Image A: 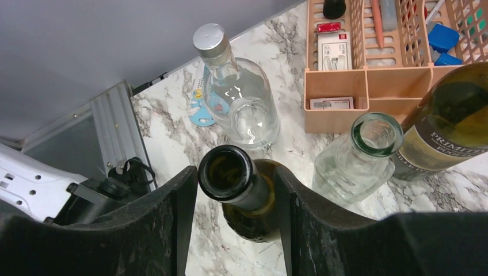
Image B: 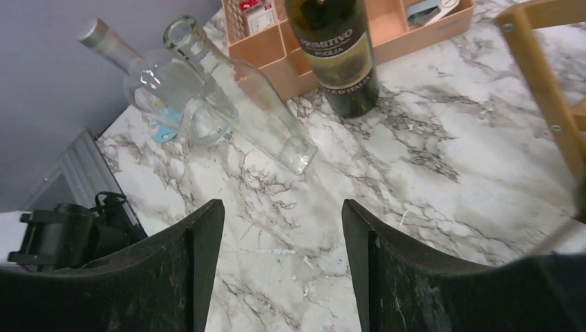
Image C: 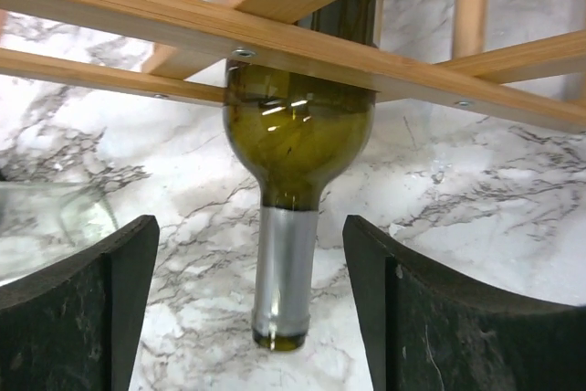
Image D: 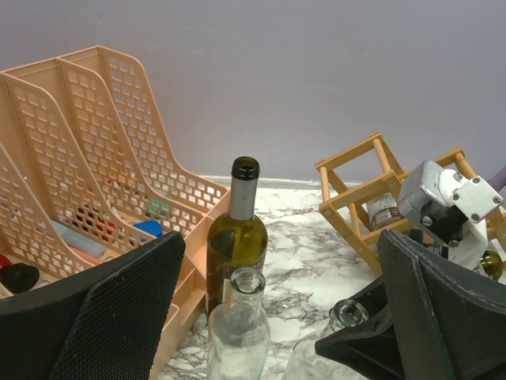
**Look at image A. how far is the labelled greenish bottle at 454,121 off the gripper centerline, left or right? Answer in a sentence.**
The off-center distance of the labelled greenish bottle at 454,121 from the gripper centerline is 18.0 centimeters right.

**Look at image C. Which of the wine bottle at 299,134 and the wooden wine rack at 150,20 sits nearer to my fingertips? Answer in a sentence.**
Among the wine bottle at 299,134 and the wooden wine rack at 150,20, the end effector's fingertips are closer to the wine bottle.

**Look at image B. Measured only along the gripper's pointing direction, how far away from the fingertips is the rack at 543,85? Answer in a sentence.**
The remaining forward travel before the fingers are even with the rack at 543,85 is 13.1 centimeters.

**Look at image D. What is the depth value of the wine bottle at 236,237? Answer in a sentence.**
The depth of the wine bottle at 236,237 is 38.8 centimeters.

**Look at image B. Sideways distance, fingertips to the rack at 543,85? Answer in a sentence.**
The side offset from the fingertips to the rack at 543,85 works out to 21.4 centimeters right.

